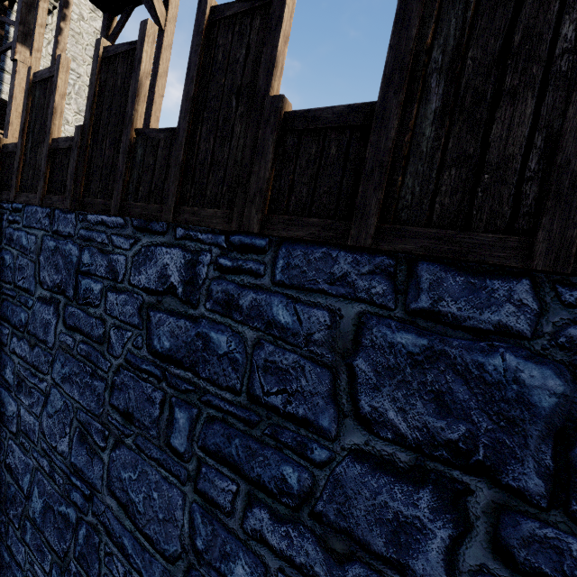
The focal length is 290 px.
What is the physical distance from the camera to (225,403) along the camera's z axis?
258 centimetres

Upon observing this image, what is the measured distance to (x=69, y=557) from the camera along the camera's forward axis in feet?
12.1

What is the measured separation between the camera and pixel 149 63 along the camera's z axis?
3326 millimetres

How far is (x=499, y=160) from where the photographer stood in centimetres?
165

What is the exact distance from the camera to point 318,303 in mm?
2195

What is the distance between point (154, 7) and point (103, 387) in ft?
29.8

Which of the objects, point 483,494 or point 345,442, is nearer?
point 483,494

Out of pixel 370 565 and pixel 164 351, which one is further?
pixel 164 351

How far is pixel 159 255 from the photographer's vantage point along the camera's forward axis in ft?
10.2

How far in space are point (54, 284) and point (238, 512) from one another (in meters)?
3.96

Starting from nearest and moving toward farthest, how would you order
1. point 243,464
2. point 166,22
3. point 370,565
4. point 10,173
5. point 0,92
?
point 370,565
point 243,464
point 10,173
point 166,22
point 0,92

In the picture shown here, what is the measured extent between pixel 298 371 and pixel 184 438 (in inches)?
58.1

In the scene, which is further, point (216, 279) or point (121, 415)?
point (121, 415)

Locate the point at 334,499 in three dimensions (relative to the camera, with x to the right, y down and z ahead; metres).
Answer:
(0.33, 1.52, 2.07)

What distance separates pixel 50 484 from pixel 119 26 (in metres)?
11.6

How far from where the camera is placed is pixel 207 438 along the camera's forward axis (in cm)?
267

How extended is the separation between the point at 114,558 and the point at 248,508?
7.19 ft

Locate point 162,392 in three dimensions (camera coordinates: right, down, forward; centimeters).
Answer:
(-130, 108, 299)

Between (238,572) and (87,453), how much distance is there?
2403 millimetres

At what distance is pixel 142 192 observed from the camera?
3.21 meters

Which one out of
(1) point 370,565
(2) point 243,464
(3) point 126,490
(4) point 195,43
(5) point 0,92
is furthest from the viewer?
(5) point 0,92

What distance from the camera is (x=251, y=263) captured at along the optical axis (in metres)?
2.51

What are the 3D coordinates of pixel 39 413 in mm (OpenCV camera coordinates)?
(-3672, 1839, 4250)
